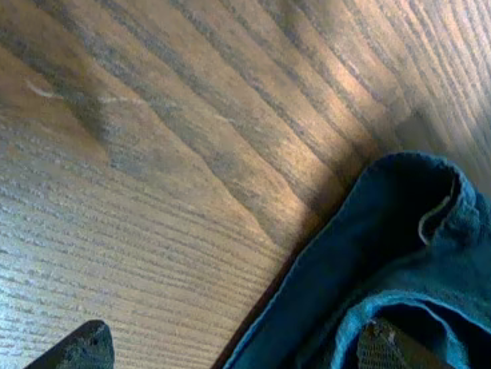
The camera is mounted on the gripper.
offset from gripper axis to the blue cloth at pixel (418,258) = Right by 0.08 m and down by 0.04 m.
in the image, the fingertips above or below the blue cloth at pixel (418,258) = Below.
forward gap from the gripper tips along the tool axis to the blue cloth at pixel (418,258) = 0.08 m.
